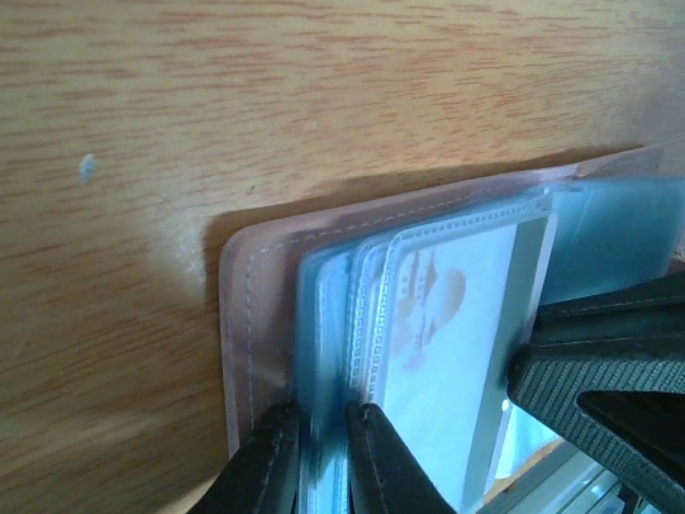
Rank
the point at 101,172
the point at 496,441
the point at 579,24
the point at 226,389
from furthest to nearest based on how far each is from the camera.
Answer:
1. the point at 496,441
2. the point at 579,24
3. the point at 226,389
4. the point at 101,172

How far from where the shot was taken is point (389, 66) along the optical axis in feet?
0.282

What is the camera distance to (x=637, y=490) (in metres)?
0.126

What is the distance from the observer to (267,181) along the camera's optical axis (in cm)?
7.8

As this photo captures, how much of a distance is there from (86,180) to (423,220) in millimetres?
58

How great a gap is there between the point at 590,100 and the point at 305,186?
0.303 feet

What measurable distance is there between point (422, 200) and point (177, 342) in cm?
5.4

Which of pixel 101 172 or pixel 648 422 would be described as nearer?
pixel 101 172

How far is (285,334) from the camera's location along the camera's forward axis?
3.36 inches

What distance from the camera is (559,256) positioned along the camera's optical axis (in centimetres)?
13.8

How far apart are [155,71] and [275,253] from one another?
0.032 metres

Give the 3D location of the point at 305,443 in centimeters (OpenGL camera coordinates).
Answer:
(-0.7, -3.4, -9.1)

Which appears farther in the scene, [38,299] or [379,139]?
[379,139]

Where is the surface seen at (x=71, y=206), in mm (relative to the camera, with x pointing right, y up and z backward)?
(-34, 6, -61)

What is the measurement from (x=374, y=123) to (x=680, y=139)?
151 millimetres

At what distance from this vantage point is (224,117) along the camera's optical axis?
7.0 centimetres

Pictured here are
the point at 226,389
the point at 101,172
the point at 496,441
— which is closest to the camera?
the point at 101,172

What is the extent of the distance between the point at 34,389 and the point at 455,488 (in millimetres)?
109

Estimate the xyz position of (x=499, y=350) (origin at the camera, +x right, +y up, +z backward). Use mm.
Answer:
(39, -23, -124)

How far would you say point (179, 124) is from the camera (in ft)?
0.217

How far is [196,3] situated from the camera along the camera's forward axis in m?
0.062

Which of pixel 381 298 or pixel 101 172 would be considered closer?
pixel 101 172

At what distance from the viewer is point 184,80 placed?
2.54 inches
